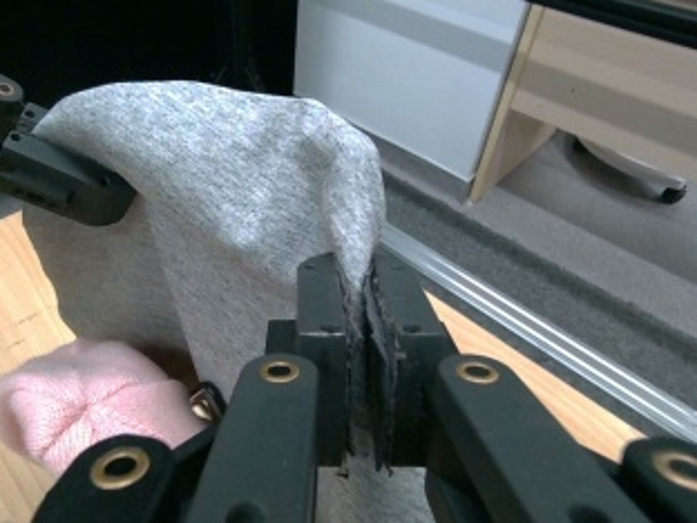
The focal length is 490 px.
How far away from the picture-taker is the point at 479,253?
1372 millimetres

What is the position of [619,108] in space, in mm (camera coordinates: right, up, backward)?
(615, 349, -1155)

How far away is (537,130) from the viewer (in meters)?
1.632

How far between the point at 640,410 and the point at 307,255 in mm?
1202

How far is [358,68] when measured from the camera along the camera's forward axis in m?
1.530

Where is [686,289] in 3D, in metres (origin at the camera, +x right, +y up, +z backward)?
(0.881, -0.073, -1.337)

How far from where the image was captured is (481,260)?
1.354 m

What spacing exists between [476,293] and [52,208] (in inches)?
46.95

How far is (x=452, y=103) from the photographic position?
1385mm

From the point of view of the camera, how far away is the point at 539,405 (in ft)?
0.210

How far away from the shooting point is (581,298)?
1.286m

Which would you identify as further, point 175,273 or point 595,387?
point 595,387

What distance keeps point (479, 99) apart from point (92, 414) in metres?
1.342

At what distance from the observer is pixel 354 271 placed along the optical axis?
9.8cm

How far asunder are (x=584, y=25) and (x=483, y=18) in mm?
224

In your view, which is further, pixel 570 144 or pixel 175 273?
pixel 570 144

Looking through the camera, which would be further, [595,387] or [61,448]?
[595,387]

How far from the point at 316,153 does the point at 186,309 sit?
0.276 ft

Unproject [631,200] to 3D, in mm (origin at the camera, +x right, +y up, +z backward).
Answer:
(883, 193, -1595)

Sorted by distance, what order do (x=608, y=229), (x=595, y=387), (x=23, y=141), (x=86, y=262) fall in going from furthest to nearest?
1. (x=608, y=229)
2. (x=595, y=387)
3. (x=86, y=262)
4. (x=23, y=141)

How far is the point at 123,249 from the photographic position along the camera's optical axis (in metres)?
0.174

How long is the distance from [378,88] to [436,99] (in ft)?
0.683

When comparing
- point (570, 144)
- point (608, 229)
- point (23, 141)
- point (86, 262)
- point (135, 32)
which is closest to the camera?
point (23, 141)
